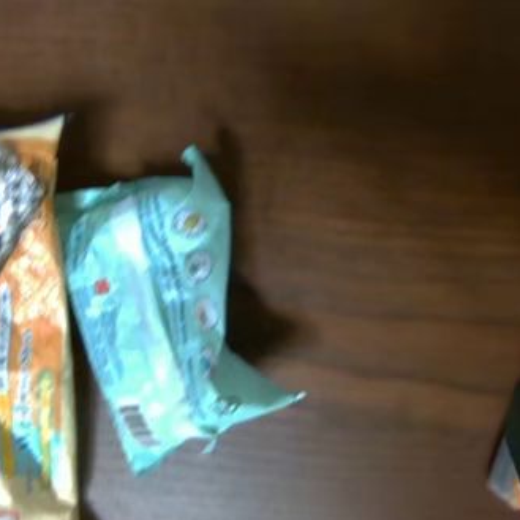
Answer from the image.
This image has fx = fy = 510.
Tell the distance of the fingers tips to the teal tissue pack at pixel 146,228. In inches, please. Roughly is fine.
Measured at the fingertips, my distance to the teal tissue pack at pixel 146,228 is 4 inches.
